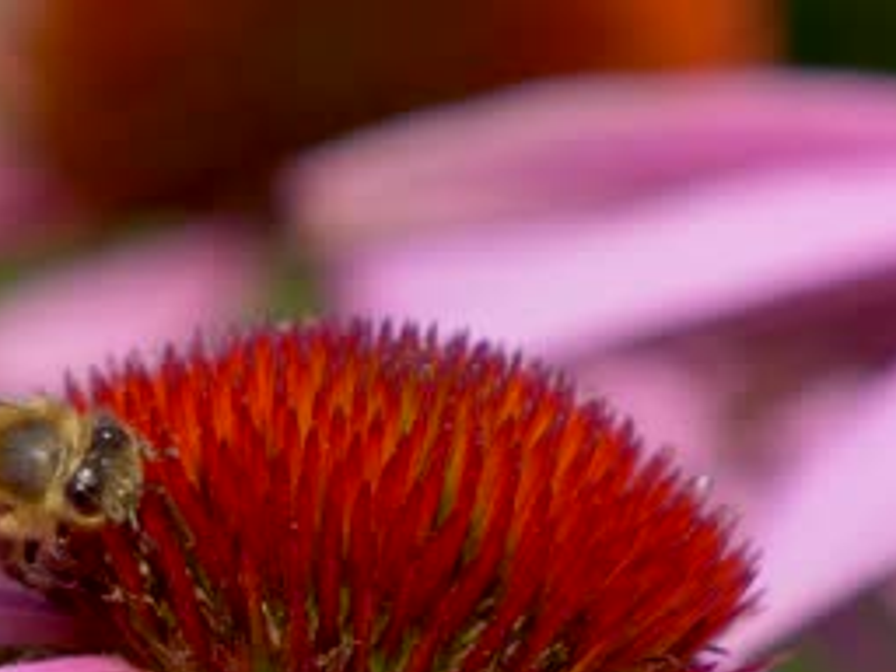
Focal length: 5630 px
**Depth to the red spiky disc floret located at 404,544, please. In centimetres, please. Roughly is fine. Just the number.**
23

